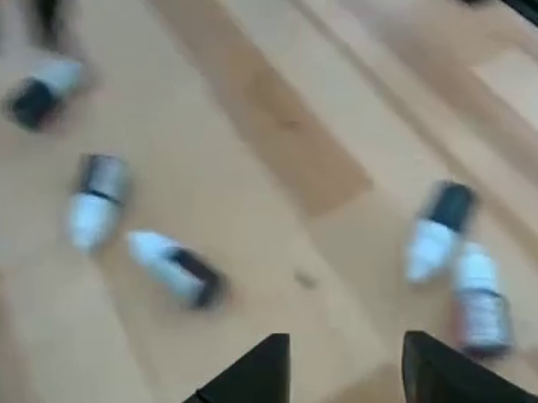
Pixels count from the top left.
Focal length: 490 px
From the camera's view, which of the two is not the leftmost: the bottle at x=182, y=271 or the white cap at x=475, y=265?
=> The white cap
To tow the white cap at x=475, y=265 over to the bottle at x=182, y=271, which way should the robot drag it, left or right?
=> Left
